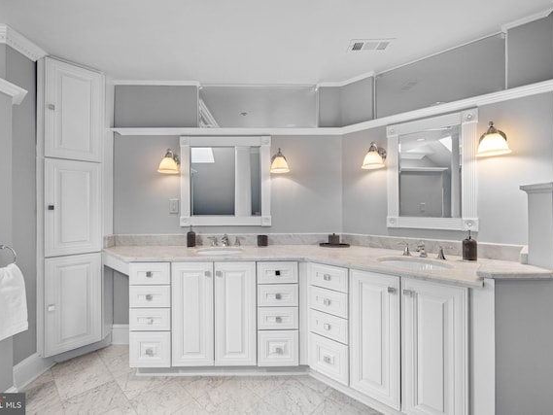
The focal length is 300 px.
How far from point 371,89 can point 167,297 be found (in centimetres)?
250

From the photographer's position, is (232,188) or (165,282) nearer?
(165,282)

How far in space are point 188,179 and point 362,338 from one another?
2.01m

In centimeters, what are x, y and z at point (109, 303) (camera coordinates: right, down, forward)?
(-158, 91, 281)

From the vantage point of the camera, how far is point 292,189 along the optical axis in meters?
2.97

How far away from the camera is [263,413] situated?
1.91 meters

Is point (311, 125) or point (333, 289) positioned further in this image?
point (311, 125)

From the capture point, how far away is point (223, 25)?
6.64ft

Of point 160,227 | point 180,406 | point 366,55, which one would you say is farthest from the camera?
point 160,227

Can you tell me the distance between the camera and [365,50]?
2.37m

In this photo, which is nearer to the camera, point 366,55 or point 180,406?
point 180,406

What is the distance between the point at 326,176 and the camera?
2.99m

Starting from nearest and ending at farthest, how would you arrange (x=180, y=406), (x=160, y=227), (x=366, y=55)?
(x=180, y=406) → (x=366, y=55) → (x=160, y=227)

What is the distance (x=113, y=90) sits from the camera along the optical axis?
9.36 ft

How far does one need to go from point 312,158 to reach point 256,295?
4.70 ft

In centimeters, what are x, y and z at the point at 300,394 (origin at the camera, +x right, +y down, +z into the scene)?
(17, 131, 212)

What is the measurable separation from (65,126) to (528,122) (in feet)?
11.2

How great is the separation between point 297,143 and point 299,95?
48 cm

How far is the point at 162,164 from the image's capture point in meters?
2.75

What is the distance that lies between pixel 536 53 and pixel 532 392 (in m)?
2.04

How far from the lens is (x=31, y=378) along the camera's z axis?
2237 mm

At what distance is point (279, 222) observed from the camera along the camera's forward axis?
296cm

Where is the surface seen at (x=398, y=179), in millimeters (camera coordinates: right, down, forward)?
(1045, -241, 2603)
